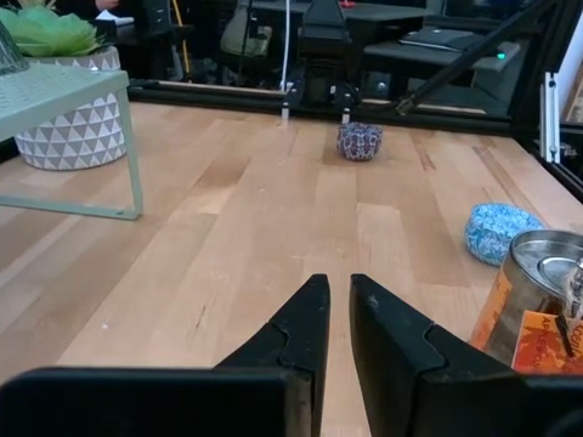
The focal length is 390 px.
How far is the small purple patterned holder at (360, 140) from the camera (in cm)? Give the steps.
Real size ≈ 5.9 cm
Edges: (337, 138), (380, 145)
Size in the image = sqrt((380 - 337)^2 + (145 - 138)^2) = 44 px
Depth = focal length * real size / size in the image = 390 * 5.9 / 44 = 52.3 cm
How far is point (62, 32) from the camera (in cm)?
42.0
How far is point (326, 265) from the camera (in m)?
0.35
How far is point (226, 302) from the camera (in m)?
0.30
